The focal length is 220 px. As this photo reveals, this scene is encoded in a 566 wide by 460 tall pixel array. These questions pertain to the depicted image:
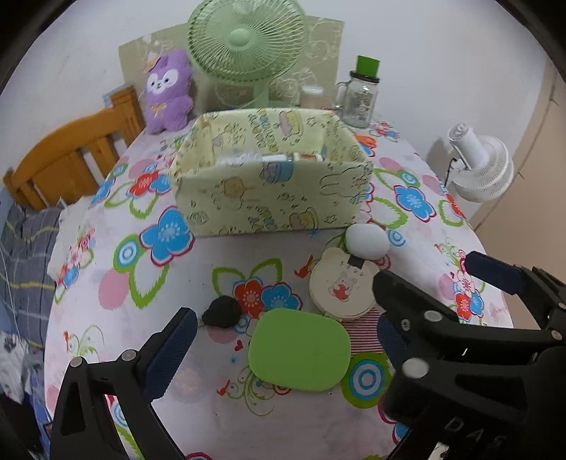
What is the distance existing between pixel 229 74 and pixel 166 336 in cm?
40.8

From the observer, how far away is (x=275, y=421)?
14.5 cm

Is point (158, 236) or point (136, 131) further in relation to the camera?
point (136, 131)

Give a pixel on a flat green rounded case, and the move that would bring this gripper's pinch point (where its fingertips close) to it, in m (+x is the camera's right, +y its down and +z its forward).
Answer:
(300, 349), offset (0.013, 0.056, 0.048)

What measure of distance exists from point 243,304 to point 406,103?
2.441ft

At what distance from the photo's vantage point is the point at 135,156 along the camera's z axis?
369 millimetres

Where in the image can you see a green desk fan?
(244, 39)

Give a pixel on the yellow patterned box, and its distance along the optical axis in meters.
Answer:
(269, 188), 0.192 meters

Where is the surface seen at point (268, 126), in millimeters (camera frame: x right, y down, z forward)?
(-25, -175, 279)

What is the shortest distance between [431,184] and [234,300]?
0.408 m

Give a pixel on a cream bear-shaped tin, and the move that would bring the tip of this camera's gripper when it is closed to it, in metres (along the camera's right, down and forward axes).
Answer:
(342, 288), offset (0.057, 0.007, 0.080)

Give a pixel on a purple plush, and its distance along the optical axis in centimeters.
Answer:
[168,90], 35.0 centimeters

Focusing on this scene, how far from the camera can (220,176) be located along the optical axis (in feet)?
0.566

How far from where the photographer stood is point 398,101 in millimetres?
507

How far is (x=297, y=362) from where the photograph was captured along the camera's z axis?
0.172 m

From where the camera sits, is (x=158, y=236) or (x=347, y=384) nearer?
(x=347, y=384)

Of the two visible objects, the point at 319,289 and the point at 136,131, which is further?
the point at 136,131

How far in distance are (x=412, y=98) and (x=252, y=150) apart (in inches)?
23.60

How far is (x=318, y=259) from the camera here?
24.1cm

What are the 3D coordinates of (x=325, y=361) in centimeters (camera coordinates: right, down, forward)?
(3.5, 10.1, 17.3)

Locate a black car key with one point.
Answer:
[222,310]

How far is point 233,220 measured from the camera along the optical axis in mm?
226

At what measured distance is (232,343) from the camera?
0.185 m
